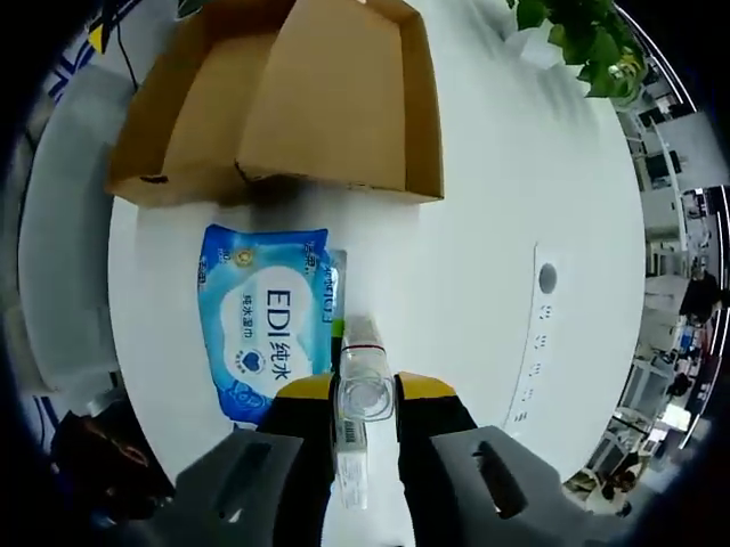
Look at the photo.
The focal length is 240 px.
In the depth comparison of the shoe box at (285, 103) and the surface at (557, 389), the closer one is the shoe box at (285, 103).
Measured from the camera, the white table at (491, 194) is 9 inches away.
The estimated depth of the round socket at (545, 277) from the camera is 10 inches.
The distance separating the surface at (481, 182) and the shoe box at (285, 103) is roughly 9 inches.
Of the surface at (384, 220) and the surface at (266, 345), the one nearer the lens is the surface at (266, 345).
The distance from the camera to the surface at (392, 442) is 9 inches.
